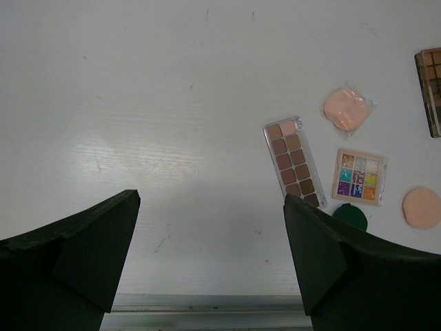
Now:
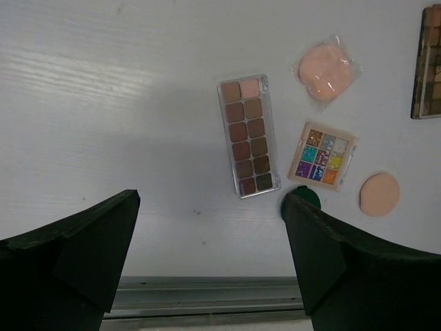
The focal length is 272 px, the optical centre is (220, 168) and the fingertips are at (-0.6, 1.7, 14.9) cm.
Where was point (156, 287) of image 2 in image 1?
[227, 310]
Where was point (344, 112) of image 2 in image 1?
[369, 138]
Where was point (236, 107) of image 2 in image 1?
[279, 143]
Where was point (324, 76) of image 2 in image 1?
[345, 112]
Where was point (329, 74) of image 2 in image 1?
[348, 110]
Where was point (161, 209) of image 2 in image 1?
[226, 237]
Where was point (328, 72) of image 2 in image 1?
[347, 109]
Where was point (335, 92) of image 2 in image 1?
[356, 122]
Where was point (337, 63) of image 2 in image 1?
[354, 100]
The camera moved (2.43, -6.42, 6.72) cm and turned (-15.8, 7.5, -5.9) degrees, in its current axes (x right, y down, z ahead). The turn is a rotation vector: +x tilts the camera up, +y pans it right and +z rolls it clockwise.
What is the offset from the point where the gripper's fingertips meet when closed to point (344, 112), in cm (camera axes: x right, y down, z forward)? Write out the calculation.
Match in image 1: (369, 138)
Lens distortion: small
Corrected for the turn = (369, 138) rotated by (15.8, -7.5, 5.9) degrees = (339, 76)
Shift in y = 76 - 112 = -36 px
Pixels from centre = 76 - 168 = -92 px
Depth = (focal length · move down - pixels from centre · move ahead) / shift = (272 · (-6.42) - (-92) · 6.72) / (-36) = (-1746.24 - (-618.24)) / (-36) = -1128 / (-36) = 31.3 cm
Right of the camera ≈ 14.5 cm
Down from the camera ≈ -6.5 cm
From the fingertips = (right, down, depth) - fingertips = (14.5, -6.5, 31.3) - (-0.6, 1.7, 14.9) = (15.1, -8.2, 16.4) cm
Between the fingers? no
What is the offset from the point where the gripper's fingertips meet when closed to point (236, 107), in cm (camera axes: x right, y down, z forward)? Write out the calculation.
Match in image 1: (279, 143)
Lens distortion: small
Corrected for the turn = (279, 143) rotated by (15.8, -7.5, 5.9) degrees = (251, 70)
Shift in y = 70 - 107 = -37 px
Pixels from centre = 70 - 168 = -98 px
Depth = (focal length · move down - pixels from centre · move ahead) / shift = (272 · (-6.42) - (-98) · 6.72) / (-37) = (-1746.24 - (-658.56)) / (-37) = -1087.68 / (-37) = 29.4 cm
Right of the camera = (x - centre x) · depth / focal length = (236 - 220) · 29.4 / 272 = 1.7 cm
Down from the camera = (y - centre y) · depth / focal length = (107 - 168) · 29.4 / 272 = -6.6 cm
From the fingertips = (right, down, depth) - fingertips = (1.7, -6.6, 29.4) - (-0.6, 1.7, 14.9) = (2.3, -8.3, 14.5) cm
Between the fingers? no
